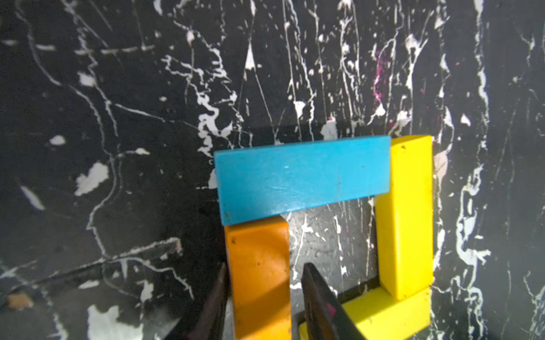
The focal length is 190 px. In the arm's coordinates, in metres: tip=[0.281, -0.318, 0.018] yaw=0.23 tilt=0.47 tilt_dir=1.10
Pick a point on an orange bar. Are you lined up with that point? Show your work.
Orange bar: pixel (259, 276)
Spot straight below the gripper: (266, 273)
Offset right in the image ~ -0.008 m
Offset up in the image ~ 0.010 m
Image right, in the arm's axes = (cos(yaw), sin(yaw)) = (cos(0.23), sin(0.23)) = (0.974, 0.228)
Image up, in the arm's axes = (-sin(yaw), cos(yaw)) = (-0.228, 0.974)
Move = offset right * image right + offset up * image up = -0.008 * (0.974, 0.228) + 0.010 * (-0.228, 0.974) = (-0.010, 0.008) m
Target = tip + move = (0.281, -0.318) + (-0.010, 0.008) = (0.271, -0.310) m
Length of the move = sqrt((-0.010)**2 + 0.008**2) = 0.013 m
Lined up (within 0.02 m)? 0.013 < 0.02, so yes
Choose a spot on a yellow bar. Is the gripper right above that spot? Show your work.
Yellow bar: pixel (406, 212)
Spot straight below the gripper: (266, 273)
Offset right in the image ~ 0.077 m
Offset up in the image ~ 0.025 m
Image right, in the arm's axes = (cos(yaw), sin(yaw)) = (cos(0.23), sin(0.23)) = (0.974, 0.228)
Image up, in the arm's axes = (-sin(yaw), cos(yaw)) = (-0.228, 0.974)
Move = offset right * image right + offset up * image up = 0.077 * (0.974, 0.228) + 0.025 * (-0.228, 0.974) = (0.069, 0.042) m
Target = tip + move = (0.281, -0.318) + (0.069, 0.042) = (0.350, -0.276) m
Length of the move = sqrt(0.069**2 + 0.042**2) = 0.081 m
Lined up (within 0.02 m)? 0.081 >= 0.02, so no
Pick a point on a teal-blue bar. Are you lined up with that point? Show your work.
Teal-blue bar: pixel (302, 176)
Spot straight below the gripper: (266, 273)
Offset right in the image ~ 0.014 m
Offset up in the image ~ 0.047 m
Image right, in the arm's axes = (cos(yaw), sin(yaw)) = (cos(0.23), sin(0.23)) = (0.974, 0.228)
Image up, in the arm's axes = (-sin(yaw), cos(yaw)) = (-0.228, 0.974)
Move = offset right * image right + offset up * image up = 0.014 * (0.974, 0.228) + 0.047 * (-0.228, 0.974) = (0.003, 0.049) m
Target = tip + move = (0.281, -0.318) + (0.003, 0.049) = (0.284, -0.269) m
Length of the move = sqrt(0.003**2 + 0.049**2) = 0.049 m
Lined up (within 0.02 m)? 0.049 >= 0.02, so no
